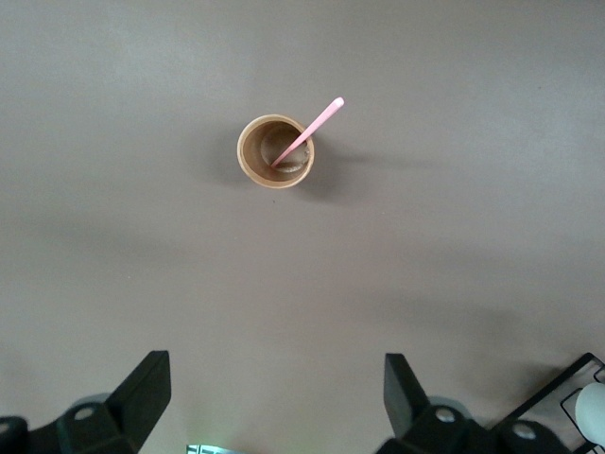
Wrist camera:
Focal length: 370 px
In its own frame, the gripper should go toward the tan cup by 2.0in left and 4.6in up.
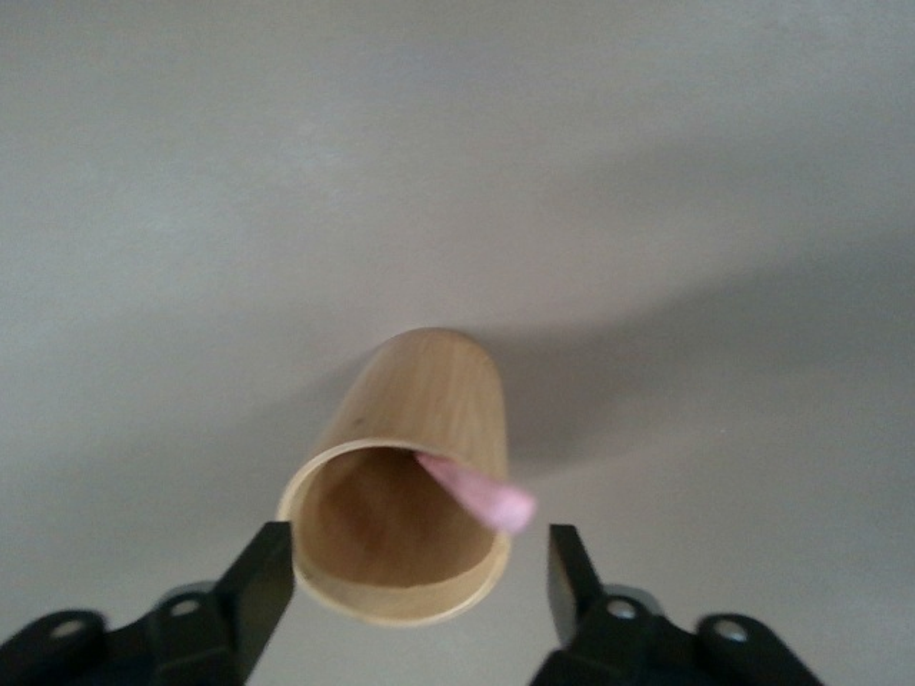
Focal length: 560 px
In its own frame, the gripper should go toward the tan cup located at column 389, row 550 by 0.8in left and 1.5in down.
